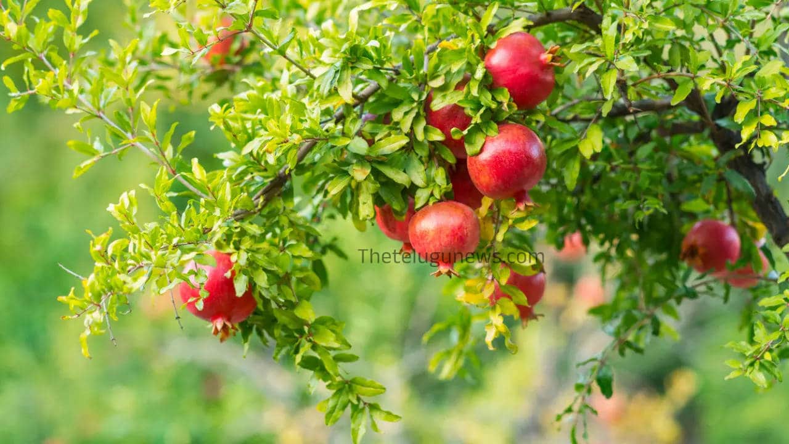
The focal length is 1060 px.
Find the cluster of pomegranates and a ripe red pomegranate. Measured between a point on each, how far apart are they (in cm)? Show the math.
Cluster of pomegranates: at (484, 170), depth: about 116.2 cm
Ripe red pomegranate: at (217, 297), depth: about 120.5 cm
Gap across the image: about 33.1 cm
Depth gap = 120.5 - 116.2 = 4.3 cm
Distance = sqrt(gap across the image^2 + depth gap^2) = sqrt(33.1^2 + 4.3^2) = 33.4 cm
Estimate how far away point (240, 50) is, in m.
1.66
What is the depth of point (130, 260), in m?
1.14
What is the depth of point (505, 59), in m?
1.16
